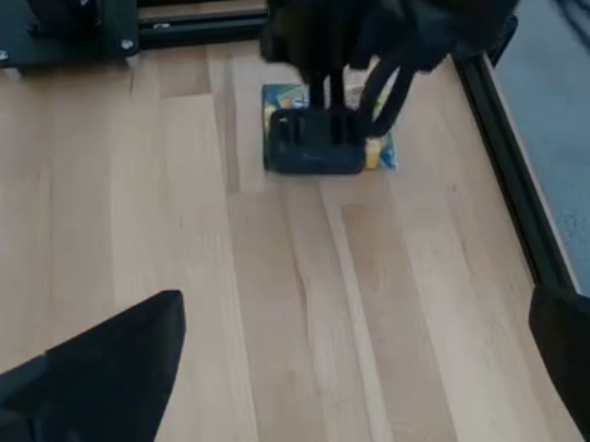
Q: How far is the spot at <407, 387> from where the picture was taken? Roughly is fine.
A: That's 0.36 meters.
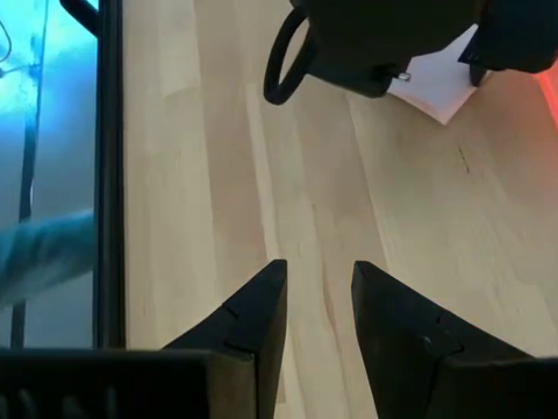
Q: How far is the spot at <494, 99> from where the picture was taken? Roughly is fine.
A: That's 0.29 meters.
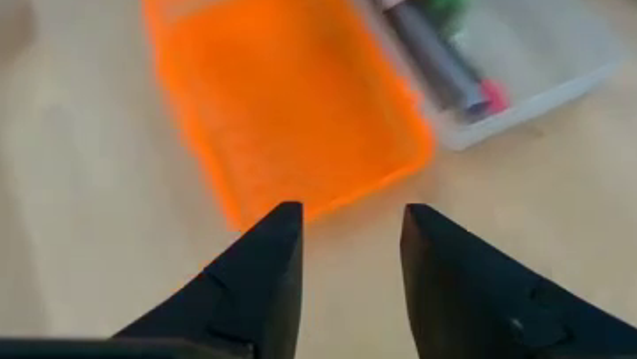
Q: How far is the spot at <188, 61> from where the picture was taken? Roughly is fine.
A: That's 0.42 meters.
